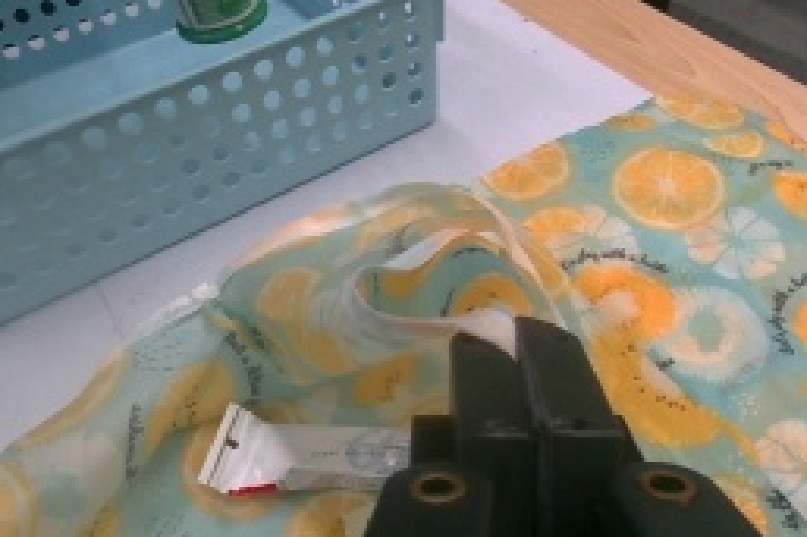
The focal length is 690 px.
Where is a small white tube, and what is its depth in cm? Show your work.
Location: (303, 460)
Endpoints: (300, 492), (309, 424)
Size in pixels = √((309 − 300)² + (492 − 424)²) = 69 px
Physical size ≈ 2.4 cm
Distance = focal length × physical size ÷ size in pixels = 690 × 2.4 ÷ 69 = 24.0 cm
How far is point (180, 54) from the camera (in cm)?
42.5
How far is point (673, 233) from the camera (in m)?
0.31
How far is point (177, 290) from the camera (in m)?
0.31
